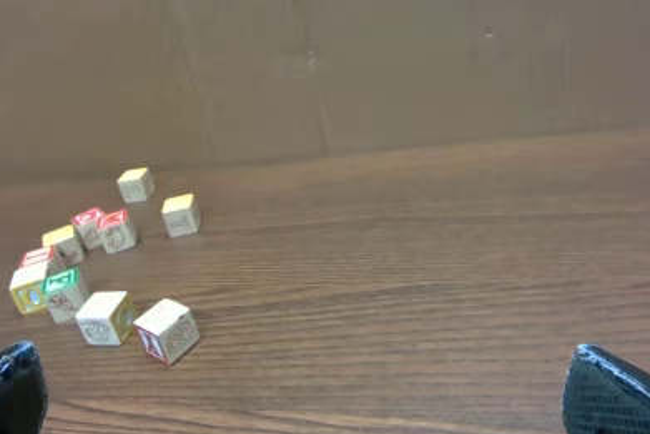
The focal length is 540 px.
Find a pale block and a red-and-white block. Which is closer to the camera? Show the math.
Pale block: pixel (103, 316), depth ≈ 39.8 cm
Red-and-white block: pixel (115, 225), depth ≈ 53.4 cm
Comparison: 39.8 < 53.4
Closer: pale block
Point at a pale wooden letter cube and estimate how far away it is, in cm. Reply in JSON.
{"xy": [133, 183], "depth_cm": 63.4}
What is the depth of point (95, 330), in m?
0.406
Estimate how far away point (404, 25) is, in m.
0.563
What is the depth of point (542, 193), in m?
0.478
